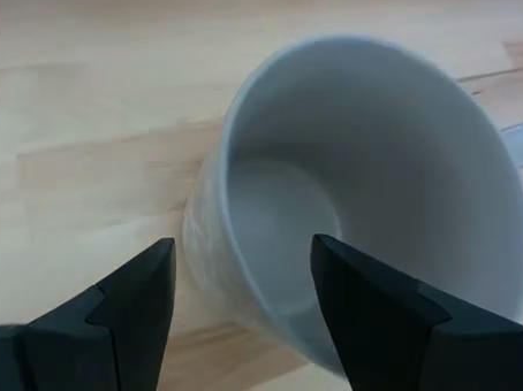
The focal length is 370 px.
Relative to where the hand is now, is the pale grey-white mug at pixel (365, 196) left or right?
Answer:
right
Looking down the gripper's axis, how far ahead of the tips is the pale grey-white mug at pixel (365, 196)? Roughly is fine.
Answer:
7 centimeters
